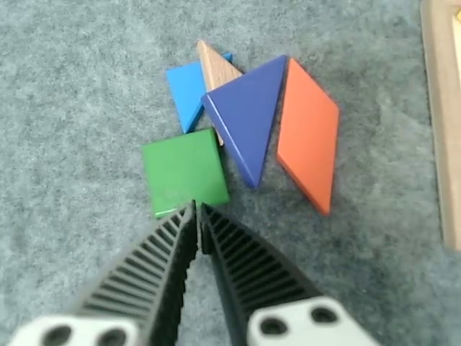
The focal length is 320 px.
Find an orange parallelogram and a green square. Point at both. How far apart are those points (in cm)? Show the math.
Orange parallelogram: pixel (309, 132), depth ≈ 14.4 cm
Green square: pixel (185, 172), depth ≈ 14.1 cm
Offset across the image ≈ 5.7 cm
Depth offset = 14.4 - 14.1 = 0.3 cm
Straight-line distance = sqrt(offset across the image^2 + depth offset^2) = sqrt(5.7^2 + 0.3^2) = 5.7 cm
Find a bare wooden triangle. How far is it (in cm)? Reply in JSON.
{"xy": [217, 66], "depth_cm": 14.8}
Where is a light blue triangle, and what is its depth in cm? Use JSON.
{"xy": [186, 89], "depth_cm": 15.7}
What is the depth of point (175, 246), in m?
0.101
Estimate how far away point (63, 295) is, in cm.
15.2
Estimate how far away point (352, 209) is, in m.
0.145
